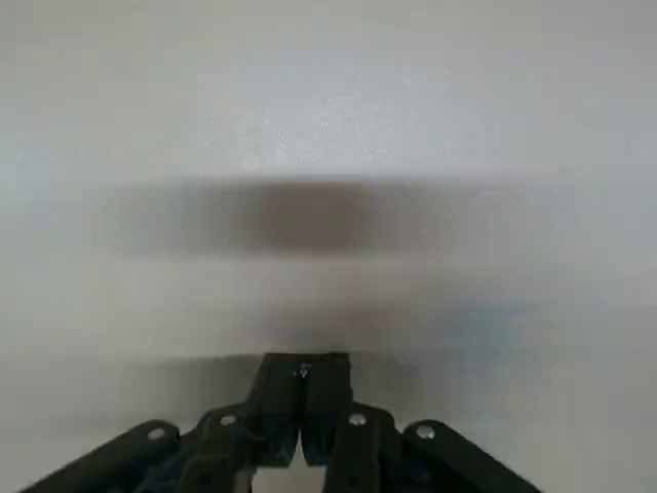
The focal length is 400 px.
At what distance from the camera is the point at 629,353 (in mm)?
164

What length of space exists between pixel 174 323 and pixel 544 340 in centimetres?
15.2

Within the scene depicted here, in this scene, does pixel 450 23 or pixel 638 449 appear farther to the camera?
pixel 638 449

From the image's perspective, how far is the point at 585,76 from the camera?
145 millimetres

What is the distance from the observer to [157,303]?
16.0cm

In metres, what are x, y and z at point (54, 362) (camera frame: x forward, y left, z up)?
(0.164, 0.116, -0.046)

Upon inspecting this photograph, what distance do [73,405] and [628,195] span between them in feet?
0.80

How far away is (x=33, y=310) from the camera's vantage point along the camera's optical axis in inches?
6.32

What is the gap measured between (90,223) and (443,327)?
5.75 inches

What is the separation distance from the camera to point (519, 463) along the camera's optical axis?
172 mm

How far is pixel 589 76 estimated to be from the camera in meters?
0.14

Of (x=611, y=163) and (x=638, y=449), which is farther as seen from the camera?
(x=638, y=449)

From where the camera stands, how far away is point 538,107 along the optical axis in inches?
5.78

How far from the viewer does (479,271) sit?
15.8cm

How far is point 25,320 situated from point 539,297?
0.689ft

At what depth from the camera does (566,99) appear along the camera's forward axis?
5.77 inches

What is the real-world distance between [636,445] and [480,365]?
0.08 meters

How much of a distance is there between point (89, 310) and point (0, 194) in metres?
0.06

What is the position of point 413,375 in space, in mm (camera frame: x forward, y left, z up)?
(165, -34, -52)

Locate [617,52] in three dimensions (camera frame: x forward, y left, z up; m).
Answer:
(0.144, -0.104, 0.072)
